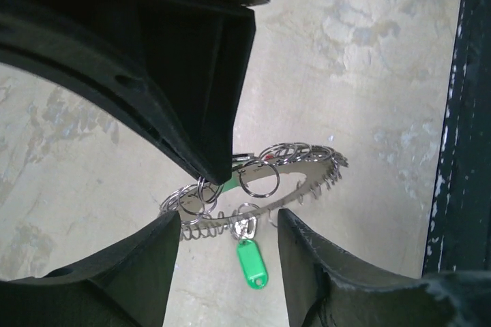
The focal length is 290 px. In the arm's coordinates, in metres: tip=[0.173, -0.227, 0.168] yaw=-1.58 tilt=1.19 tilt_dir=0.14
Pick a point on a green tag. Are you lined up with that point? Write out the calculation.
Green tag: at (249, 252)
Where the gripper would land if lowered straight down: (287, 240)
Gap right in the image: about -0.037 m
Gap up in the image: about -0.011 m
Image right, in the arm's axes = (cos(yaw), sin(yaw)) = (cos(-1.58), sin(-1.58)) = (-0.009, -1.000)
Image up, in the arm's axes = (-sin(yaw), cos(yaw)) = (1.000, -0.009)
Move = gap right * image right + gap up * image up = -0.037 * (-0.009, -1.000) + (-0.011) * (1.000, -0.009) = (-0.011, 0.037) m
Target = tip + move = (0.173, -0.227) + (-0.011, 0.037) = (0.162, -0.190) m
Distance to move = sqrt((-0.011)^2 + 0.037^2) = 0.039 m
Lined up (within 0.02 m)? 0.039 >= 0.02, so no
